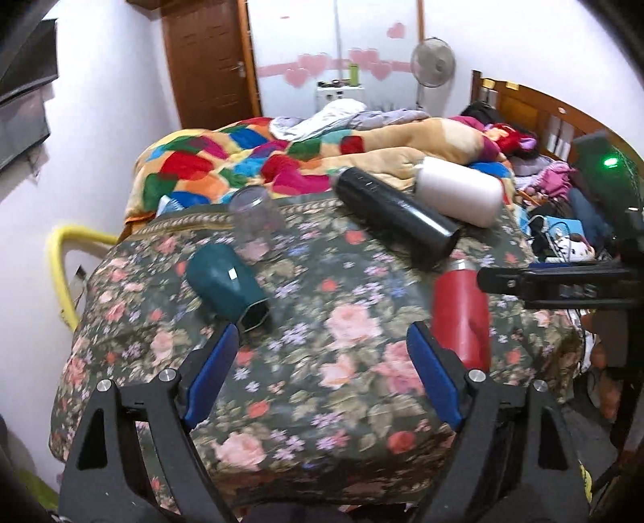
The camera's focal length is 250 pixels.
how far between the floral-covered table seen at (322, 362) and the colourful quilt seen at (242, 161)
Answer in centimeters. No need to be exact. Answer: 77
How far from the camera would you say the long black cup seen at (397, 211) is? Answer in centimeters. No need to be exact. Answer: 29
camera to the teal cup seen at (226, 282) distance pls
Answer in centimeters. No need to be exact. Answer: 23
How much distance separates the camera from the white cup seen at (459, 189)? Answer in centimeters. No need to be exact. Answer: 30
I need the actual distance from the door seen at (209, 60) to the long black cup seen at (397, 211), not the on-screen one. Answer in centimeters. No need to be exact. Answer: 275
